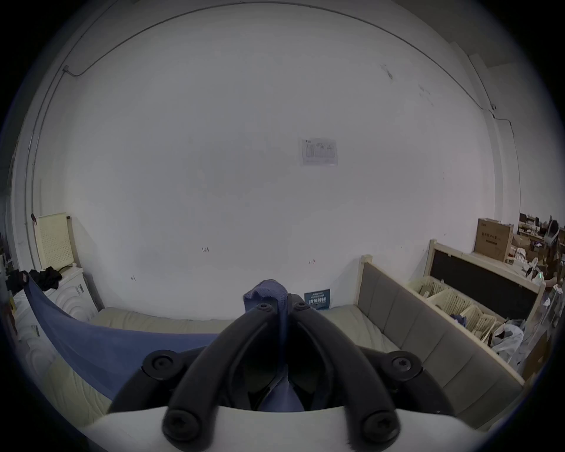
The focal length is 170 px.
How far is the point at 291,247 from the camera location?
0.941 metres

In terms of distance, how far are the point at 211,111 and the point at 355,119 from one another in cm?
86.9

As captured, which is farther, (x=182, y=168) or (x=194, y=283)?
(x=194, y=283)

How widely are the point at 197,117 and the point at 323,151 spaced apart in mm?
750

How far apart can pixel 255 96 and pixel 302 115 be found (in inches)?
11.54

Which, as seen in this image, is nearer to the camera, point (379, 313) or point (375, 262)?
point (379, 313)

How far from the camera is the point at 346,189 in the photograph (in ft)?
3.026

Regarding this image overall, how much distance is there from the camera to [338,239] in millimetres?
970

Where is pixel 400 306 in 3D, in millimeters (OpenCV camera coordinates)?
(533, 364, 579)

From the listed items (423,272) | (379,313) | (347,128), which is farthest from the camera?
(423,272)

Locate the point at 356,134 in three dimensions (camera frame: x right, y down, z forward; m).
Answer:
(0.460, -0.571, 0.869)

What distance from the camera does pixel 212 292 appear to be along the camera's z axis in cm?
92.4

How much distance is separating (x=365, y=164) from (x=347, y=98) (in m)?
0.460

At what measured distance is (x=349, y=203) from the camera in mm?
940

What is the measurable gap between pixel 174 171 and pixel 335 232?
3.260 ft

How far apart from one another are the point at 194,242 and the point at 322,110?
3.520 feet

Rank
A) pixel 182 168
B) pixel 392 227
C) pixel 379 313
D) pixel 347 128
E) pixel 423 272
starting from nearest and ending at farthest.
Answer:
pixel 379 313
pixel 182 168
pixel 347 128
pixel 392 227
pixel 423 272

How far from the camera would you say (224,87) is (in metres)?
0.720

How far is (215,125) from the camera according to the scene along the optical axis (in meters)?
0.763

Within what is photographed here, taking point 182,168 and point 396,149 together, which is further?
point 396,149

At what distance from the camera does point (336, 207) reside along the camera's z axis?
935mm

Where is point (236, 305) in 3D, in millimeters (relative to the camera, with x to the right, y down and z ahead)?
(-291, 500, 959)

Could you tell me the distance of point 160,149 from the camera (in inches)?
29.06
